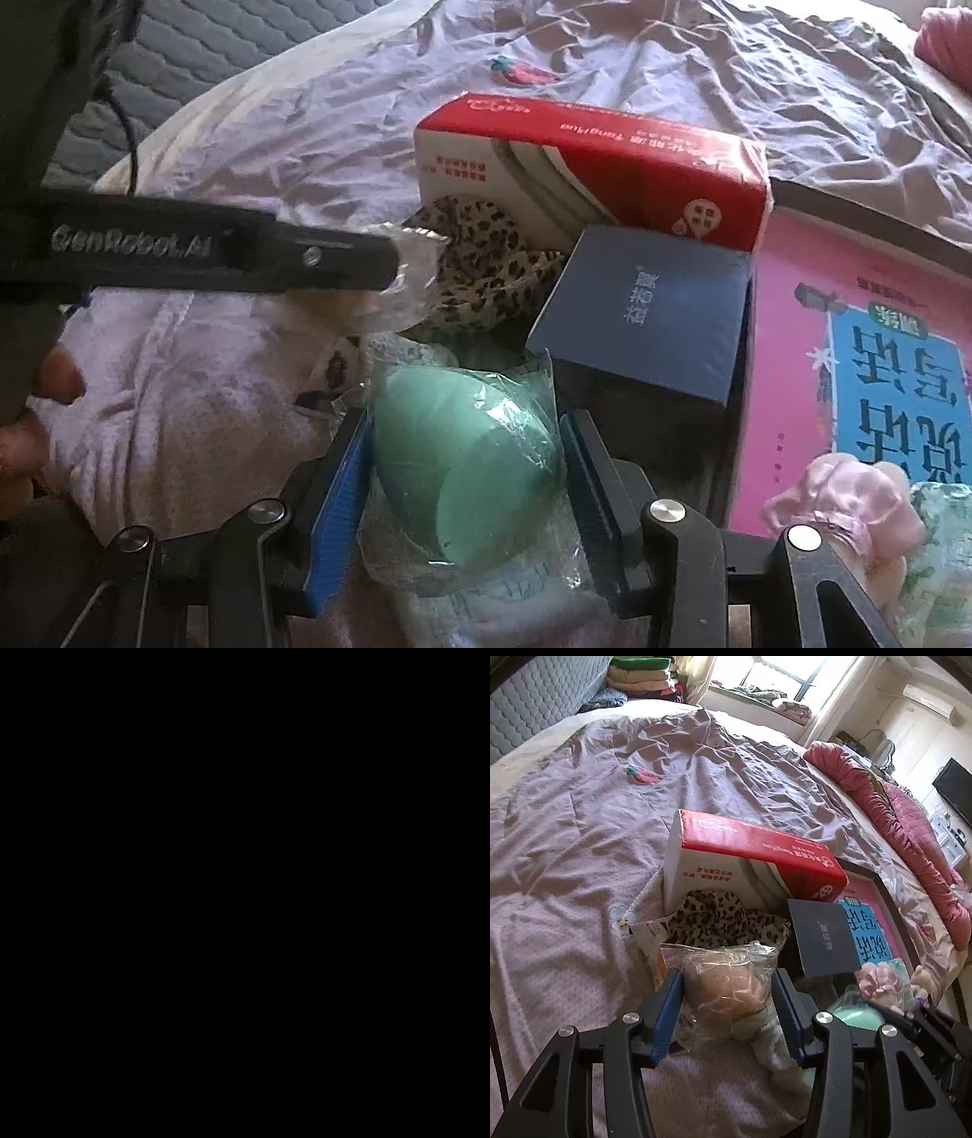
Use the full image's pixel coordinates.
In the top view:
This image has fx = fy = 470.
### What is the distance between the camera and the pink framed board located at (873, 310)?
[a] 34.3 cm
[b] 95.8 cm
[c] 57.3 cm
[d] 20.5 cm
[d] 20.5 cm

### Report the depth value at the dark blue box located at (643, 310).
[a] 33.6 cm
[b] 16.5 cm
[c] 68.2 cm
[b] 16.5 cm

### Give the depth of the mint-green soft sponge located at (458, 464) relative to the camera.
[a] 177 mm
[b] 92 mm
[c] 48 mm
[b] 92 mm

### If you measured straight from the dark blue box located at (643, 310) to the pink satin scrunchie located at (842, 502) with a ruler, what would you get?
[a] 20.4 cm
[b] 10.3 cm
[b] 10.3 cm

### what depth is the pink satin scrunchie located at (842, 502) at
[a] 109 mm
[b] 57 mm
[a] 109 mm

